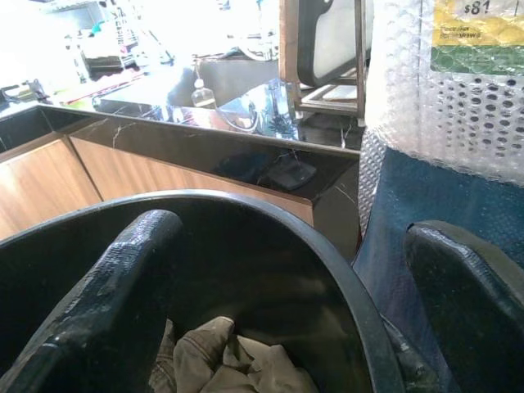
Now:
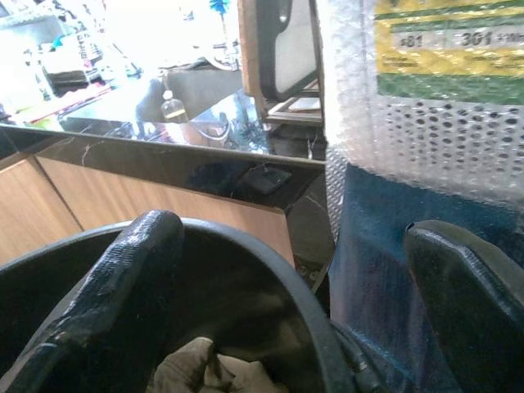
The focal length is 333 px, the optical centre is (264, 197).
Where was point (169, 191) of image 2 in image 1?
[195, 175]
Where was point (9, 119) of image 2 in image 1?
[47, 99]
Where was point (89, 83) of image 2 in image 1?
[124, 68]
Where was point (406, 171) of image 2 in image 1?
[453, 156]
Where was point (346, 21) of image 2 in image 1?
out of view
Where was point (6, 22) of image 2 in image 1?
[51, 7]
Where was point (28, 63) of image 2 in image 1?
[68, 47]
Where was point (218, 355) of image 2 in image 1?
[237, 336]
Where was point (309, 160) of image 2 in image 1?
[343, 148]
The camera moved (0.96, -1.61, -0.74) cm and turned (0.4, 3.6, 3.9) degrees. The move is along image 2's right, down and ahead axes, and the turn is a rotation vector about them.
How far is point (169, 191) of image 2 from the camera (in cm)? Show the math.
Match in image 1: (195, 175)
Lens distortion: small
Without the rotation = (195, 175) rotated by (-0.4, -3.6, -3.9) degrees = (172, 183)
Parallax in y = 183 - 191 = -8 px, too small to triangulate
Depth ≈ 74.6 cm
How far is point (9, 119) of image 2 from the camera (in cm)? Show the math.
Match in image 1: (47, 99)
Lens distortion: small
Without the rotation = (47, 99) rotated by (-0.4, -3.6, -3.9) degrees = (10, 113)
Parallax in y = 113 - 119 = -6 px, too small to triangulate
Depth ≈ 109.8 cm
